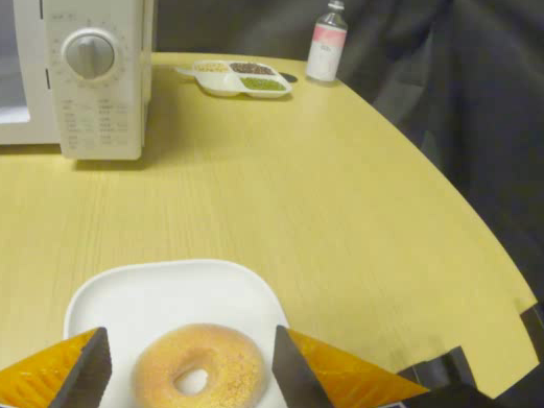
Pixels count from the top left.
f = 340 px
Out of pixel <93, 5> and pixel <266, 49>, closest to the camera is pixel <93, 5>.
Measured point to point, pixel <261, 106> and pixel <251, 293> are 342 millimetres apart.
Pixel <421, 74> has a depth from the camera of 818 millimetres.
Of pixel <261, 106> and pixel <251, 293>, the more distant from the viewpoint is pixel <261, 106>.
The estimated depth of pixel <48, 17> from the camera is 175 millimetres.
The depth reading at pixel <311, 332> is 223 millimetres.
